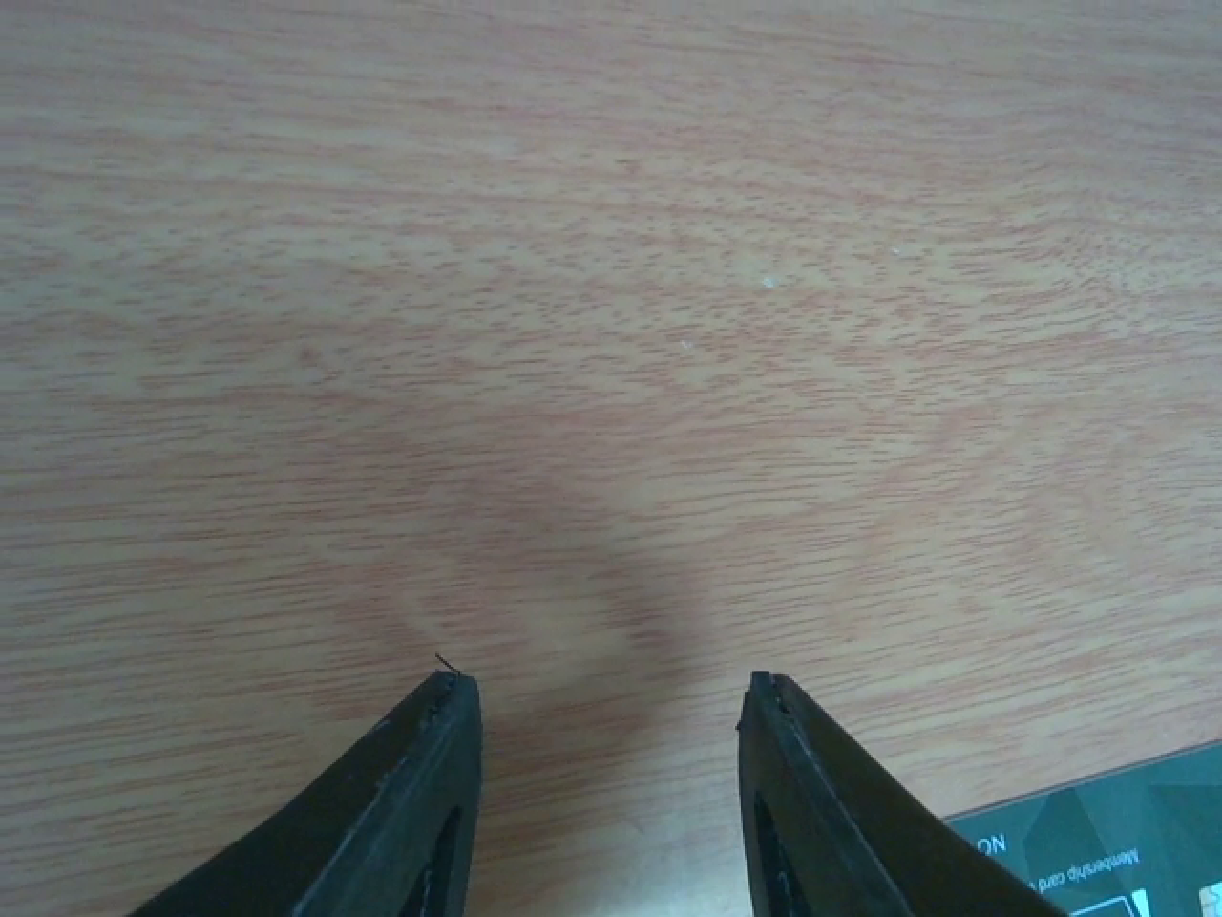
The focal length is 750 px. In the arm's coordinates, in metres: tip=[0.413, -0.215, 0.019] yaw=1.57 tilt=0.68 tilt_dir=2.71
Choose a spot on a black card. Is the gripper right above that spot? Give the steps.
Black card: at (1121, 841)
Going straight down, the gripper lands at: (587, 704)
Offset right in the picture ≈ 0.096 m
Offset up in the picture ≈ -0.028 m
Picture right, in the arm's axes = (cos(yaw), sin(yaw)) = (cos(1.57), sin(1.57)) = (0.001, 1.000)
Picture up, in the arm's axes = (-sin(yaw), cos(yaw)) = (-1.000, 0.001)
Move = offset right · picture right + offset up · picture up = 0.096 · (0.001, 1.000) + (-0.028) · (-1.000, 0.001) = (0.028, 0.096) m
Goal = tip + move = (0.413, -0.215) + (0.028, 0.096) = (0.441, -0.119) m
Distance to move = √(0.028² + 0.096²) = 0.100 m
Lined up (within 0.02 m)? 0.100 ≥ 0.02, so no
